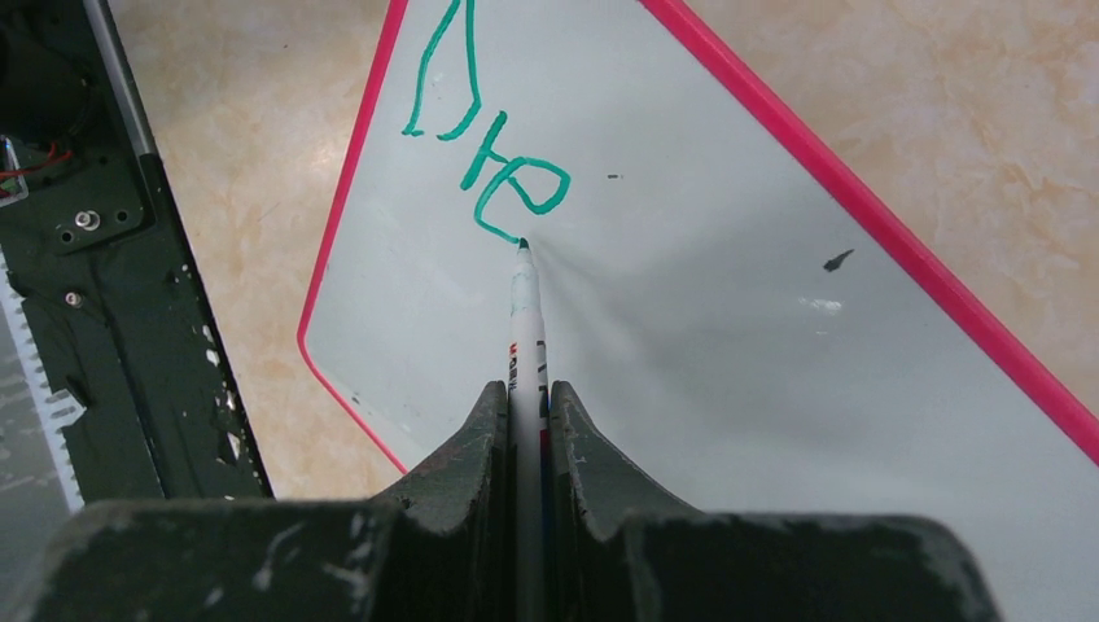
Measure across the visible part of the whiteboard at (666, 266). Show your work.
Physical size ≈ 23.2 cm
Endpoints: (339, 185), (1032, 357)
Size in the image = √((1032 - 339)² + (357 - 185)²) = 714 px
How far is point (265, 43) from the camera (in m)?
0.377
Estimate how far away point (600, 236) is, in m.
0.174
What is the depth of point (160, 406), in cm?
37.3
